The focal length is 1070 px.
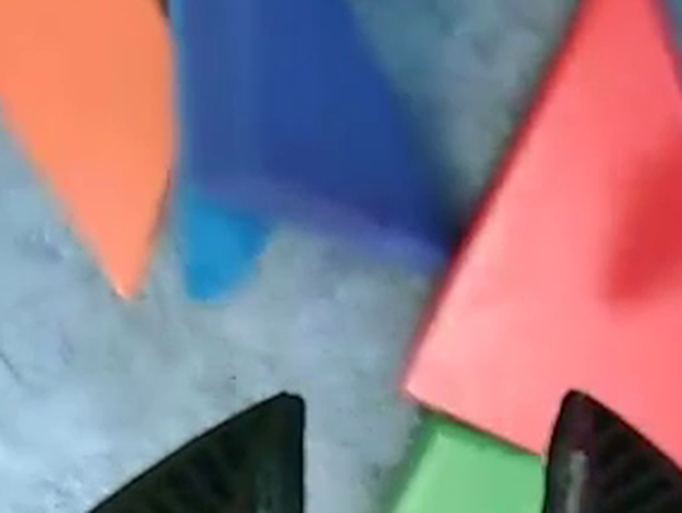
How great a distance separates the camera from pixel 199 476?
10.8cm

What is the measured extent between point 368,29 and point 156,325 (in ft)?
0.221

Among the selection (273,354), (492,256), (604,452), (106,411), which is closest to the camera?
(604,452)

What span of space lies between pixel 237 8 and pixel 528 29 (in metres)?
0.034

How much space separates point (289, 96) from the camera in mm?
119

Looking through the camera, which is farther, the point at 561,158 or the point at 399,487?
the point at 399,487

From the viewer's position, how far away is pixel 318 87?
124 millimetres

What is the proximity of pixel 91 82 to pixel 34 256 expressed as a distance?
45mm

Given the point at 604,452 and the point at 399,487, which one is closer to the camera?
the point at 604,452

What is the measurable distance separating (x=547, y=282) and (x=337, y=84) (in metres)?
0.037

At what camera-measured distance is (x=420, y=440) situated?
163 mm

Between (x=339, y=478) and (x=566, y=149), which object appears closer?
(x=566, y=149)

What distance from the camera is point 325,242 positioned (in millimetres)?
153

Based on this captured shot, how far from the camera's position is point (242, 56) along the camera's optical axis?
4.55 inches

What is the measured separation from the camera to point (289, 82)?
120 mm

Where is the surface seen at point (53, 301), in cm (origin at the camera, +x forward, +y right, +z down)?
(18.0, -4.8, 0.7)

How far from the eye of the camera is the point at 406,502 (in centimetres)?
16.6

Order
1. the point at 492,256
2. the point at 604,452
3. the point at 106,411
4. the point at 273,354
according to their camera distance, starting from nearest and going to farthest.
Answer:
the point at 604,452 < the point at 492,256 < the point at 273,354 < the point at 106,411

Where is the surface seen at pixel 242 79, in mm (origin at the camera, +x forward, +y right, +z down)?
(115, -11, -19)

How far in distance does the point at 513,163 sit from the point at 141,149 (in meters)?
0.049

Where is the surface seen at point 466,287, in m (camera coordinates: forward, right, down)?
(0.141, 0.016, 0.004)

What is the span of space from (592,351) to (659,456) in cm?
3.0

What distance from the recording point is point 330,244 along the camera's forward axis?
153 millimetres
